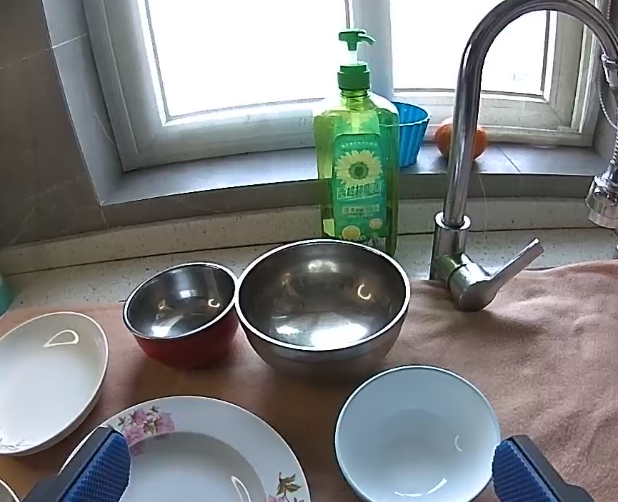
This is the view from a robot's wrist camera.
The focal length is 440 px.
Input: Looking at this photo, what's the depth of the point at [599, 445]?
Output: 28.1cm
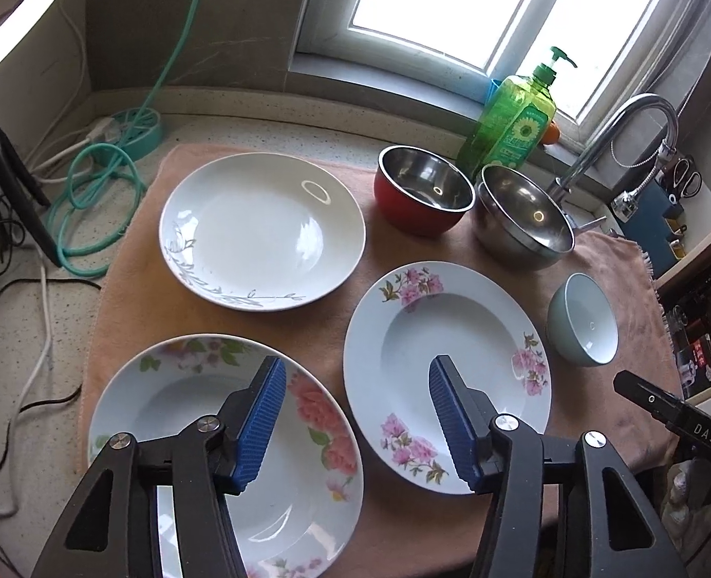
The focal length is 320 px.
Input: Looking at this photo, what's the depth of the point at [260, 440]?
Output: 8.4cm
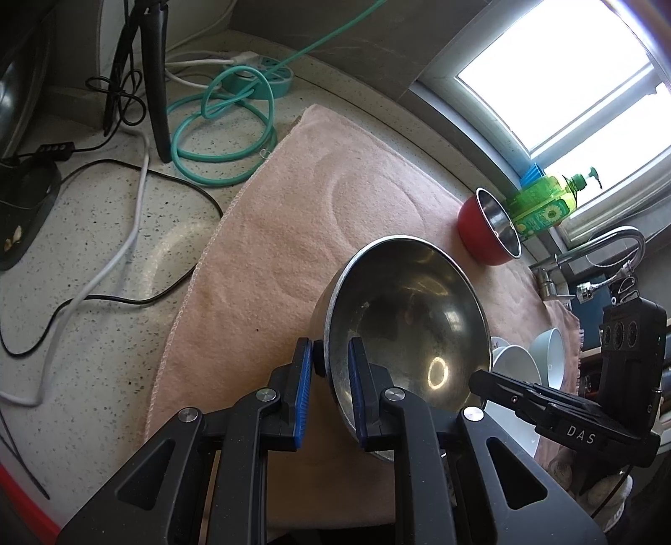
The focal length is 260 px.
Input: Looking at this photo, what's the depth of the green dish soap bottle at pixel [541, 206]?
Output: 36.2cm
